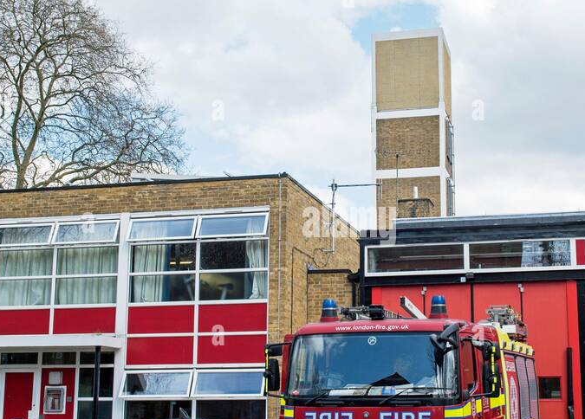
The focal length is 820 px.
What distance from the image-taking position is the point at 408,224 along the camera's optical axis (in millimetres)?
18739

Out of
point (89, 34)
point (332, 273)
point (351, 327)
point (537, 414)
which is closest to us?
point (351, 327)

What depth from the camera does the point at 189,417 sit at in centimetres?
1754

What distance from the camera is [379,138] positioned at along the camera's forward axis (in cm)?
4388

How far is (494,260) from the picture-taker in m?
17.9

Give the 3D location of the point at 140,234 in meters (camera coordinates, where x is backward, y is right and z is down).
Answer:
(-18.93, -3.42, 0.57)

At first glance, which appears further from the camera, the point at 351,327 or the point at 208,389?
the point at 208,389

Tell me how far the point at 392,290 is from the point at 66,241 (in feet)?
24.9

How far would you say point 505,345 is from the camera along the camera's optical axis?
1278 centimetres

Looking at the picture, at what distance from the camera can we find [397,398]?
9605mm

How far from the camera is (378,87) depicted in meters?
45.0

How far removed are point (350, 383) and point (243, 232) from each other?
853cm

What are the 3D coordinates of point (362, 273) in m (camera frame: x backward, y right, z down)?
(-18.54, 1.59, 1.44)

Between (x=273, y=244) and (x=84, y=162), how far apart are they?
12817mm

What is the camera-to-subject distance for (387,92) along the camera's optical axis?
44.6 metres

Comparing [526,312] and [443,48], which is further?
[443,48]

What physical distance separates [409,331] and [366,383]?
32.8 inches

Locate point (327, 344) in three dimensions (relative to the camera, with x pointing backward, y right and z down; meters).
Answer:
(-10.37, 0.44, 1.71)

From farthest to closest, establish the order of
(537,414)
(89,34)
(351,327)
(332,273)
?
(89,34)
(332,273)
(537,414)
(351,327)

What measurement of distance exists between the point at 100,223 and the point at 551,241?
33.4 ft

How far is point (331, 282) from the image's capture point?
19.0 m

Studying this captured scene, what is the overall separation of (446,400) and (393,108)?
116 feet

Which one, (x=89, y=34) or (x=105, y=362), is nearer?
(x=105, y=362)
